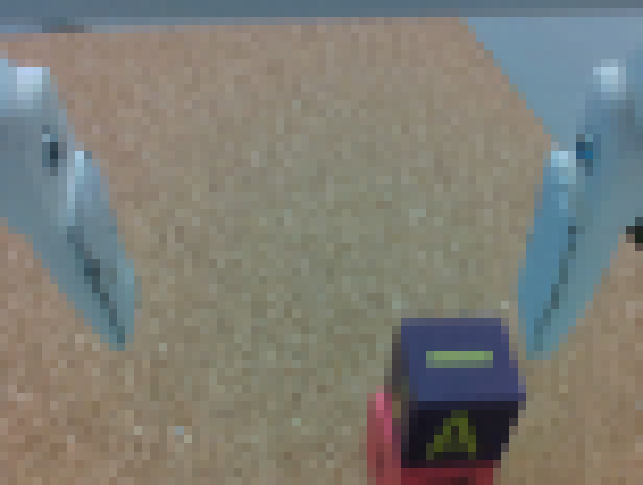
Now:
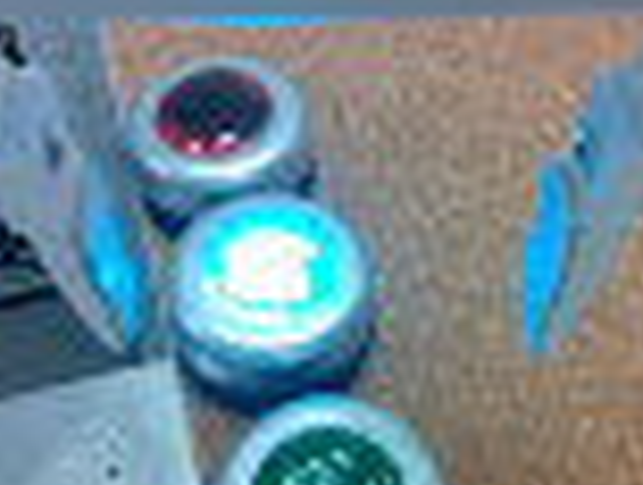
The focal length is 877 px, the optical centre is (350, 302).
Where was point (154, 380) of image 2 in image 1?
out of view
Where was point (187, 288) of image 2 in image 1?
out of view
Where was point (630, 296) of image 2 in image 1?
[120, 412]
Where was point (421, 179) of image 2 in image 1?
out of view
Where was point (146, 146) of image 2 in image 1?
out of view
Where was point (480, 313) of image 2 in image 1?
out of view
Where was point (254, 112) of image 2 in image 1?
out of view
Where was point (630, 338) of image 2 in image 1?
[102, 450]
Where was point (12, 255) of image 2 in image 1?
out of view
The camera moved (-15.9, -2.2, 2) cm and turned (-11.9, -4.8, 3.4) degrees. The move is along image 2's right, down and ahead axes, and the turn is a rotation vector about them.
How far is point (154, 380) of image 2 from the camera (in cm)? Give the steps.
In image 1: out of view, so can't triangulate
Depth ≈ 79.9 cm
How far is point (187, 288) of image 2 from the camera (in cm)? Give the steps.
In image 1: out of view, so can't triangulate
Depth ≈ 27.6 cm
